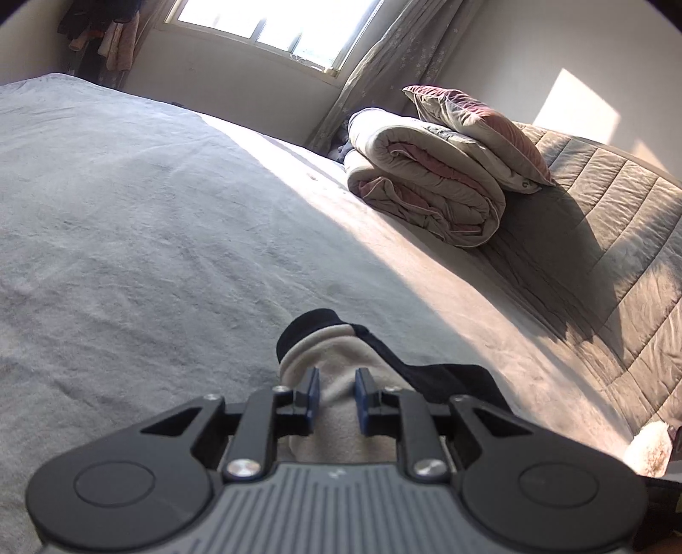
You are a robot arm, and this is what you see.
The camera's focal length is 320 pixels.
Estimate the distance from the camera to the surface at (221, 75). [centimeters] approx. 172.0 cm
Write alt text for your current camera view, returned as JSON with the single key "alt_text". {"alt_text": "A dark gripper in front of a bed with a grey cover, with folded bedding and a pillow stacked near a padded headboard and a window behind."}
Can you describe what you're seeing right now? I see a bedroom with a large bed under a grey cover, a black and pale piece of fabric just beyond my gripper, folded bedding topped with a pillow by a quilted headboard, and a curtained window at the back.
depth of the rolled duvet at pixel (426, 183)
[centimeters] approx. 86.0 cm
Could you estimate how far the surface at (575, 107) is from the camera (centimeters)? approx. 89.8 cm
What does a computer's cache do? It keeps recently or frequently used data in fast storage so the computer can get to it more quickly.
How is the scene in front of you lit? Bright sunlight comes in through the window, which looks overexposed, and casts light patches and shadows across the bed and wall.
